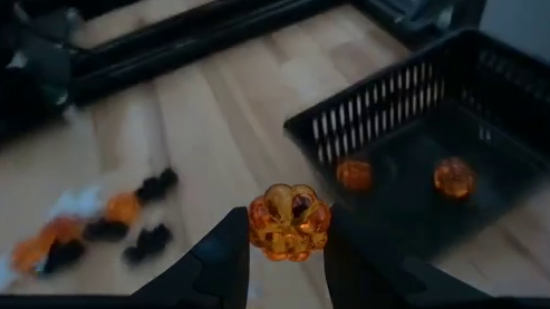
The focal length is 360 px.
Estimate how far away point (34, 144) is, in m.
0.338
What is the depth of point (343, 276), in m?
0.084
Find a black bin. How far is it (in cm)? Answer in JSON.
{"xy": [469, 136], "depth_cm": 24.9}
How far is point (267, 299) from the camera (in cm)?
20.8
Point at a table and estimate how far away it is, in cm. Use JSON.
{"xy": [190, 115], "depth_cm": 32.2}
